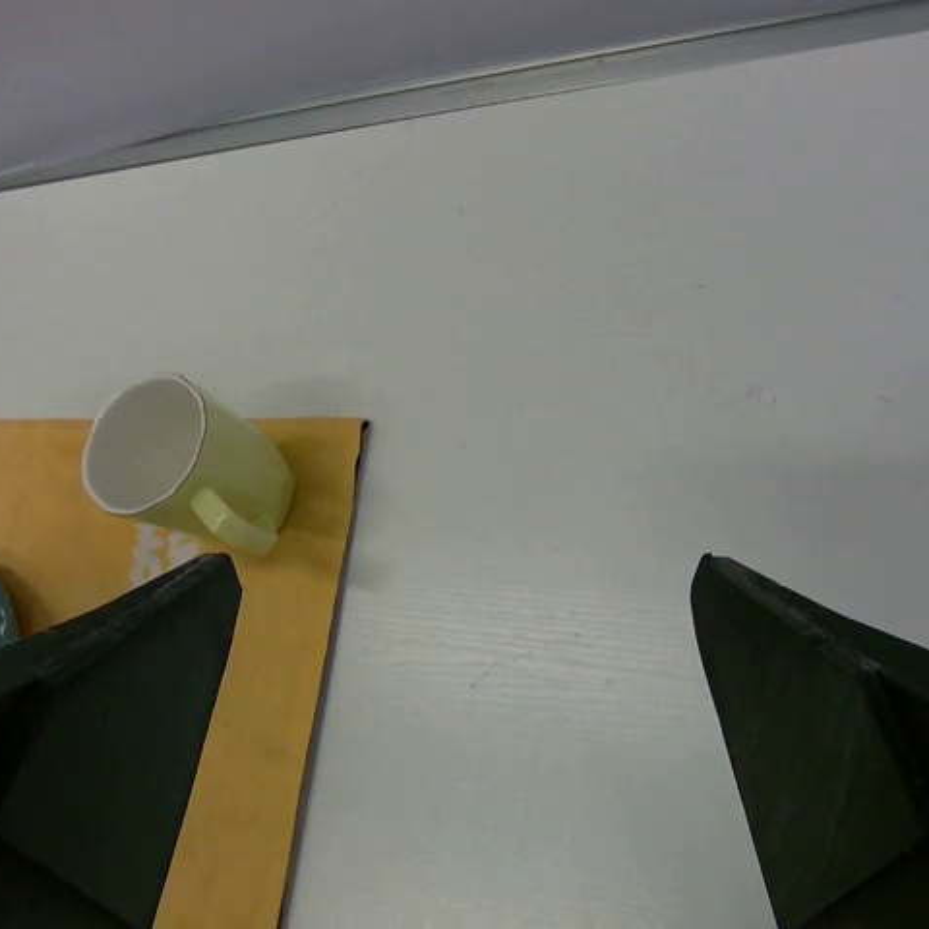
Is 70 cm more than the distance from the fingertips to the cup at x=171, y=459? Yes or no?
yes
